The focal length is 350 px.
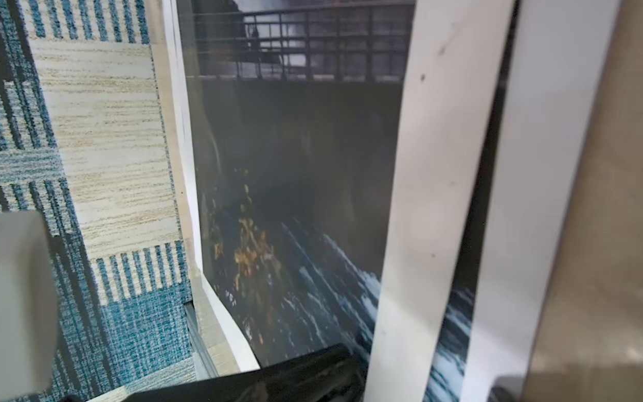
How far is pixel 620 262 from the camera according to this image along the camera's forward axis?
0.188 feet

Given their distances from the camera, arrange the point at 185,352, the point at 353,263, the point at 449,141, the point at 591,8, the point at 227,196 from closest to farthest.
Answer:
the point at 591,8, the point at 449,141, the point at 353,263, the point at 227,196, the point at 185,352

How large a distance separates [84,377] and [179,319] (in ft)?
0.447

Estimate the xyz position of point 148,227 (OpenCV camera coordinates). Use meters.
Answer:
(-0.242, 0.037, 0.540)

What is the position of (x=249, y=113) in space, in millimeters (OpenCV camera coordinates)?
(-36, -43, 192)

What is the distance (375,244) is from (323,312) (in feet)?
0.191

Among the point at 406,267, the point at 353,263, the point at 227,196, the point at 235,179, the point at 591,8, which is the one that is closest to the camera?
the point at 591,8

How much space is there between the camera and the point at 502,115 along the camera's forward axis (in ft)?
0.232

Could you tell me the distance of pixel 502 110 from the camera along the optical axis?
0.071 metres

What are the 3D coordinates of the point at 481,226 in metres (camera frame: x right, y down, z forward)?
(0.040, 0.006, 0.081)

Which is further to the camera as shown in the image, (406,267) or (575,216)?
(406,267)

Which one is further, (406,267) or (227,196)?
(227,196)

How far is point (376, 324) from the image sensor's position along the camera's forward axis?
0.417 ft

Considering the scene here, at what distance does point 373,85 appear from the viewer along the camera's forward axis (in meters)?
0.105

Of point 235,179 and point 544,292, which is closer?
point 544,292

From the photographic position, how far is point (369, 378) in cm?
13.8

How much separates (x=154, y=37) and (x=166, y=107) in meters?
0.064

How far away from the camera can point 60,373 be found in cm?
54.1

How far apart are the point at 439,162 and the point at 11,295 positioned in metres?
0.091

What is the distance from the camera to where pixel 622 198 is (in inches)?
2.18

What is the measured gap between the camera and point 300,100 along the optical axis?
144 millimetres

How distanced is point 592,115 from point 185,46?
26.8 centimetres

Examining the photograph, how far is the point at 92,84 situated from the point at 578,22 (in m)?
0.518
